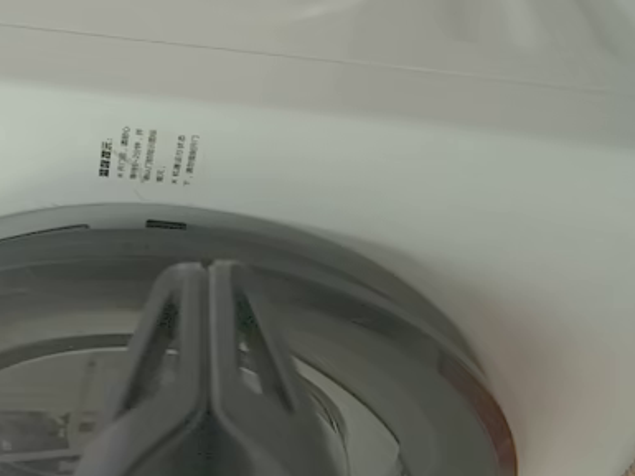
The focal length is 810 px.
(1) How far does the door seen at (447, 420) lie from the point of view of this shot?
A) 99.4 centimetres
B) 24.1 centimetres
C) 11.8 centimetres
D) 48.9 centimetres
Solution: D)
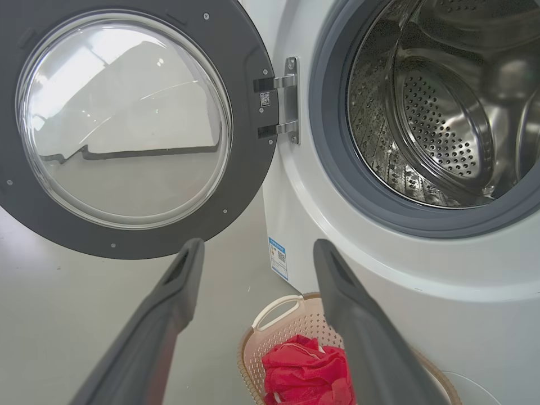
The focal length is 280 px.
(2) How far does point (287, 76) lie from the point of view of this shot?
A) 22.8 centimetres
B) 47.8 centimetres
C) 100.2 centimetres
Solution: B)
